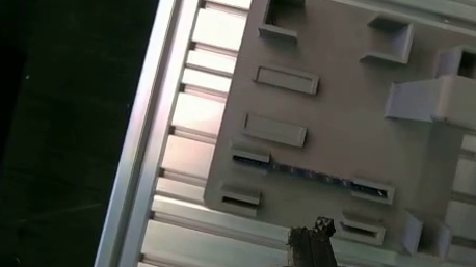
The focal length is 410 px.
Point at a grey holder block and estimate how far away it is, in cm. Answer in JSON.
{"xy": [455, 100], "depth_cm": 23.6}
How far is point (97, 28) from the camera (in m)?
1.212
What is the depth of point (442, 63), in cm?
36.6
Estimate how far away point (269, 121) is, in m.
0.363
